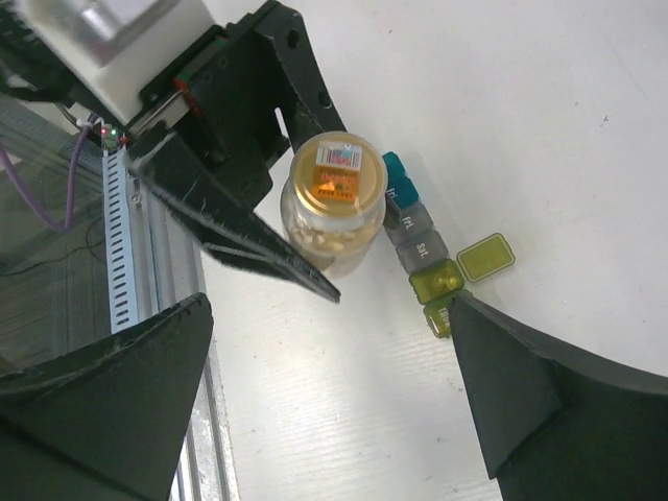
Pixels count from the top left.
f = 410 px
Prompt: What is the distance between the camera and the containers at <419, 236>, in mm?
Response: About 350 millimetres.

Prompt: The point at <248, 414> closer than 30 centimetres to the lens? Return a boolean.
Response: False

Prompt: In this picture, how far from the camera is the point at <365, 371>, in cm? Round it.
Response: I'd estimate 35 centimetres.

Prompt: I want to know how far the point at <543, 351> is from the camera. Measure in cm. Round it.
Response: That's 9 centimetres.

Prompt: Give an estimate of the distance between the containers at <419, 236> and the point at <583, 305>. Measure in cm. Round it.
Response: 14 centimetres or so.

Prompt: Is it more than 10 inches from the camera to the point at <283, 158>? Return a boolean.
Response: True

